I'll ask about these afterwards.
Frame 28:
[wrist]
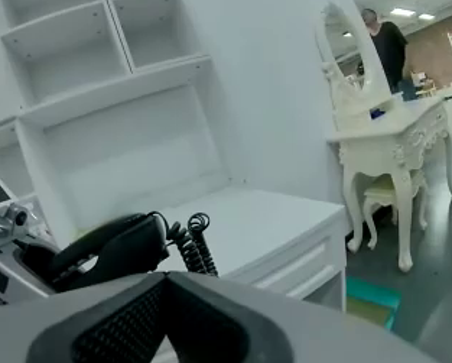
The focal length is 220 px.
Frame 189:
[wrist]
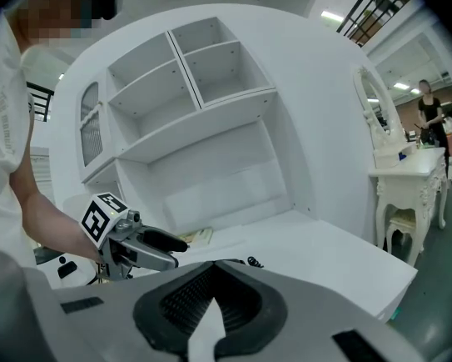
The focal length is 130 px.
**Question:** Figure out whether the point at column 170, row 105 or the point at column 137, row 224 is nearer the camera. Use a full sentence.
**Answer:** Checking the point at column 137, row 224 against the point at column 170, row 105, the one with less depth is the point at column 137, row 224.

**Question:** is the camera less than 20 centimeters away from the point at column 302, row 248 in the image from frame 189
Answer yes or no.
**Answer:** no

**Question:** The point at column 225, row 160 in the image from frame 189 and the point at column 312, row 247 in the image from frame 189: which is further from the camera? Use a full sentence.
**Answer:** Of the pair the point at column 225, row 160 in the image from frame 189 and the point at column 312, row 247 in the image from frame 189, the one farther out is the point at column 225, row 160 in the image from frame 189.

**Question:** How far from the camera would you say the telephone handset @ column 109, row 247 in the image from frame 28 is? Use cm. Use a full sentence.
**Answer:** The telephone handset @ column 109, row 247 in the image from frame 28 appears at a camera distance of 17.0 centimeters.

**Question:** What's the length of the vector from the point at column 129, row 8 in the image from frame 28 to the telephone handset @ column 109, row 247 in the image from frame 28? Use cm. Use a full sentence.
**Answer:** Measured in 3D, the distance from the point at column 129, row 8 in the image from frame 28 to the telephone handset @ column 109, row 247 in the image from frame 28 is 86.3 centimeters.

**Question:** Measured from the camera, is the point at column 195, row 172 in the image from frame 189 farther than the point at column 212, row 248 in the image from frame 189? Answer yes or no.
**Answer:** yes

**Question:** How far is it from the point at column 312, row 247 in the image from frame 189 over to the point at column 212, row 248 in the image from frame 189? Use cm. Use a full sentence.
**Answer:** The straight-line distance between the point at column 312, row 247 in the image from frame 189 and the point at column 212, row 248 in the image from frame 189 is 34.9 centimeters.

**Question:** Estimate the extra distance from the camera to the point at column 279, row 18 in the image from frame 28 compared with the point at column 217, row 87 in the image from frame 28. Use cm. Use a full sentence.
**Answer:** Relative to the point at column 217, row 87 in the image from frame 28, the point at column 279, row 18 in the image from frame 28 is further back by 34.6 centimeters.

